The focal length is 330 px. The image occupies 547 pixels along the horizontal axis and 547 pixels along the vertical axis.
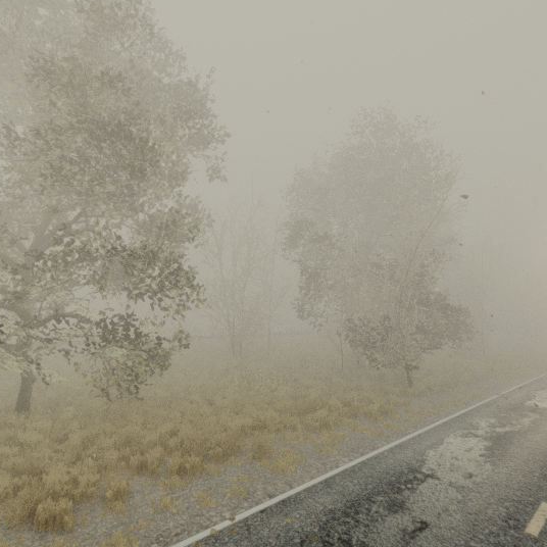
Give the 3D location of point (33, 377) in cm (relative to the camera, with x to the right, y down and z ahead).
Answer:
(-871, 371, 1150)

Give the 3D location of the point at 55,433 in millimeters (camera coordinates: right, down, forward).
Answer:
(-6419, 4650, 9493)

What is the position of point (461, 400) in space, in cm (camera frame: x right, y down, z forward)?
(874, 588, 1637)

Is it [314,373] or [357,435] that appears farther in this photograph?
[314,373]

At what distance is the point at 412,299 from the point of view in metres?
19.0

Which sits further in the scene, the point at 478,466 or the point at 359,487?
the point at 478,466

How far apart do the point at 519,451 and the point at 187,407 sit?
1080 centimetres

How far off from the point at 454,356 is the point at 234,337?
20078mm

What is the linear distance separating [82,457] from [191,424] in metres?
3.68

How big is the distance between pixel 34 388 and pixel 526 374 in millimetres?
30574

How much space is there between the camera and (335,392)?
16.8 metres

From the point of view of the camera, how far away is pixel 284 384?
56.0ft

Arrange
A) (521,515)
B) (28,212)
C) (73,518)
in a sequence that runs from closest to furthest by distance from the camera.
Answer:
1. (73,518)
2. (521,515)
3. (28,212)

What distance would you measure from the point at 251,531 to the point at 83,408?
28.3ft

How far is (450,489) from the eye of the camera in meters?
7.75

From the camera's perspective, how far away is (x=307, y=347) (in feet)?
111

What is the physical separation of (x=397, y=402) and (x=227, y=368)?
9.34 m

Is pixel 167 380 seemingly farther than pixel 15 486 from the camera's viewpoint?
Yes

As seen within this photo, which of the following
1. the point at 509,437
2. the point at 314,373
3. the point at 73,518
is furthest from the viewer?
the point at 314,373

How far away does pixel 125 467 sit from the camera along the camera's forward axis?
8.46 meters

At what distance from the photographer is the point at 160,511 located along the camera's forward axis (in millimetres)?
6709

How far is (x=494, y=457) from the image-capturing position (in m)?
9.57
